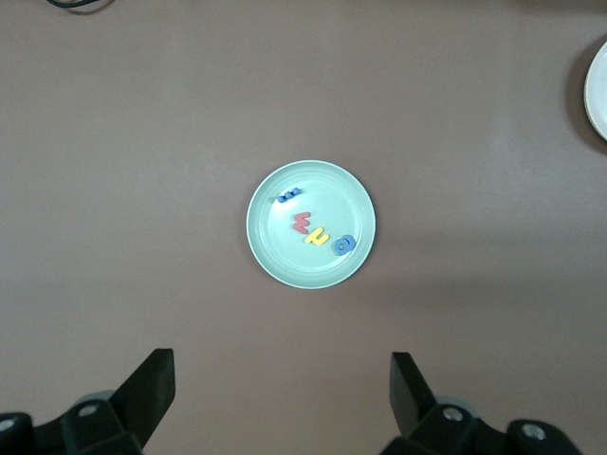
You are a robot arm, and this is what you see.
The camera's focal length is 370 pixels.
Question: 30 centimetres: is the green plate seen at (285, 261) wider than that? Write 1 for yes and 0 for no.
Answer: 0

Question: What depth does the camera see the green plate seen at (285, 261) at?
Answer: About 59 centimetres

